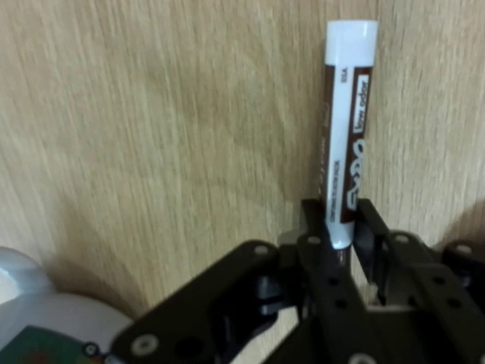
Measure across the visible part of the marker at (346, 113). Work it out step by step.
True span: about 8.9 cm
Edges: (338, 250), (352, 20)
Span in pixels = sqrt((352 - 338)^2 + (250 - 20)^2) = 230 px
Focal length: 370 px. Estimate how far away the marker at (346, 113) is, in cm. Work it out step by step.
Distance from the camera = focal length * true span / span in pixels = 370 * 8.9 / 230 = 14.3 cm
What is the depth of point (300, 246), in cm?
12.3
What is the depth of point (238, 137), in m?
0.167
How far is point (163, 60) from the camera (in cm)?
15.7
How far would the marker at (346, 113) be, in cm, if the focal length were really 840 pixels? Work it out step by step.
Distance from the camera = focal length * true span / span in pixels = 840 * 8.9 / 230 = 32.5 cm
